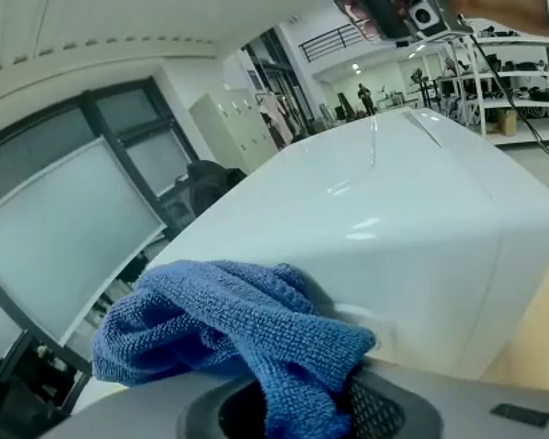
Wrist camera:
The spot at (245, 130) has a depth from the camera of 2.76 meters.
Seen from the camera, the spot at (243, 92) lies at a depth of 2.83 meters.
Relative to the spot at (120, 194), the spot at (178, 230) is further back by 0.43 meters.
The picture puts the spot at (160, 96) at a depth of 2.55 meters.
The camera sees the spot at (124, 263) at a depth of 1.95 meters.
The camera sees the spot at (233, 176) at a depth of 1.36 meters.
